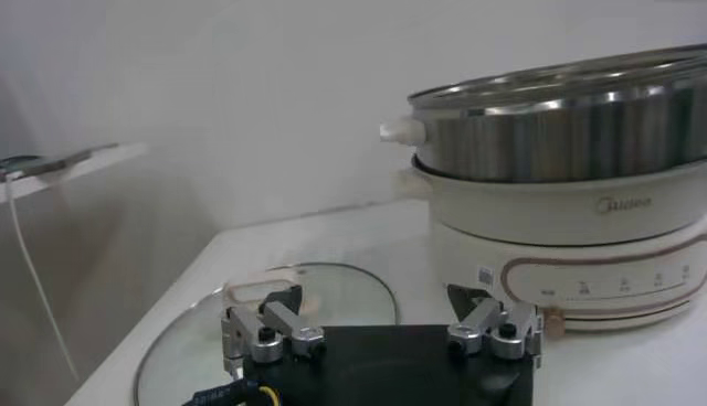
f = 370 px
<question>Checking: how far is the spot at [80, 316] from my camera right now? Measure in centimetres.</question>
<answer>85.5 centimetres</answer>
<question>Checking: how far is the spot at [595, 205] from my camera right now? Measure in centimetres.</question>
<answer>27.0 centimetres</answer>
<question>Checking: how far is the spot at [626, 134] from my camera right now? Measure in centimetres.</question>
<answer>25.0 centimetres</answer>
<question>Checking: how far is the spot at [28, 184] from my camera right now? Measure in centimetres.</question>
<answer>38.7 centimetres</answer>
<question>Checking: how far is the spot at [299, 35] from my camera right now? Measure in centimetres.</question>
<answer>66.4 centimetres</answer>
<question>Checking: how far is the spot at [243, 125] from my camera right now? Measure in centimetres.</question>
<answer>71.5 centimetres</answer>
